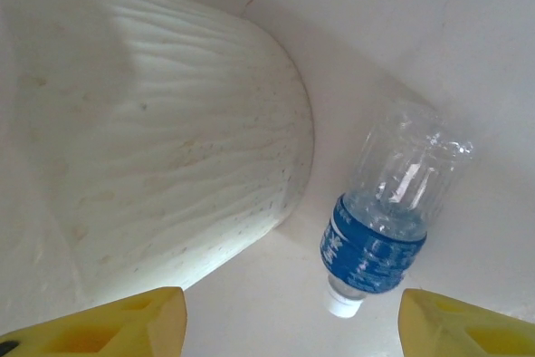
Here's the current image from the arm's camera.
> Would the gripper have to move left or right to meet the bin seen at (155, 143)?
left
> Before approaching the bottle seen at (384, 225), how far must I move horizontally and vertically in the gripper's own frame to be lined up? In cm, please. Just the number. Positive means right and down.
+6, +6
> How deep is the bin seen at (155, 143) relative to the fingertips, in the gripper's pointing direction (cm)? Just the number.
9
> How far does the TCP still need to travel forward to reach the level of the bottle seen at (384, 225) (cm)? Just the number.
12
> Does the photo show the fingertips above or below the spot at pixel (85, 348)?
above
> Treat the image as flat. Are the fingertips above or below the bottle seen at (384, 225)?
below
